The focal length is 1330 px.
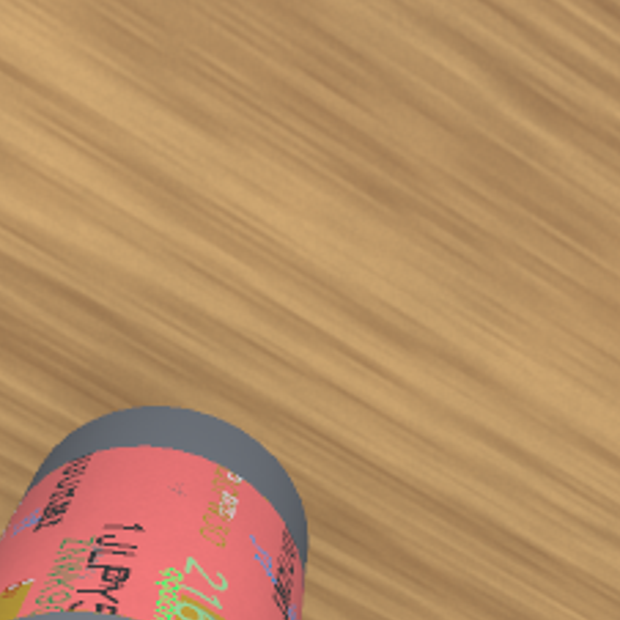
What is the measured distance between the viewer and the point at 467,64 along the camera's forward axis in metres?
0.188

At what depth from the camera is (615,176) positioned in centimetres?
19.2

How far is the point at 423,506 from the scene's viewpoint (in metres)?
0.211

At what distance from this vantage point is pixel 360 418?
0.676ft

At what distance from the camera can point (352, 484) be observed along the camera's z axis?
21.0cm

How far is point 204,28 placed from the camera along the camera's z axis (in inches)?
7.40
